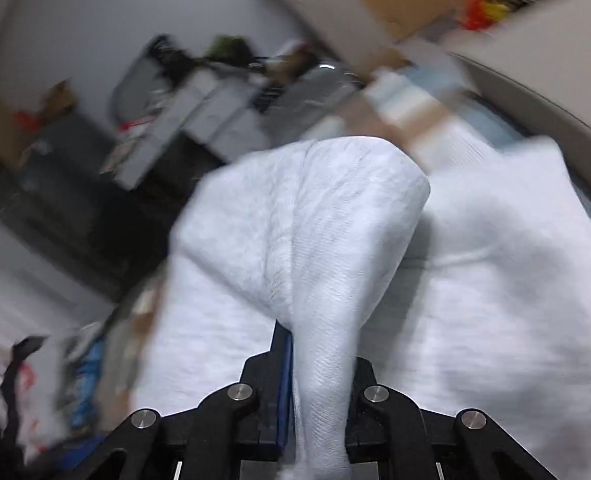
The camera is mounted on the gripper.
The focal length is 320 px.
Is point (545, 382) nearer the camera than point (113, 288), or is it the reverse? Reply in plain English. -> Of point (113, 288) and point (545, 382), the one nearer the lens is point (545, 382).
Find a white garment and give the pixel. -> (481, 277)
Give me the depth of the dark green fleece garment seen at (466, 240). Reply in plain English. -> I don't see the dark green fleece garment anywhere in the frame.
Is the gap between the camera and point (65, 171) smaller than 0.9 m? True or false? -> False.
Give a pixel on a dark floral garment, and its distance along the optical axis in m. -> No dark floral garment in view, so I can't say.
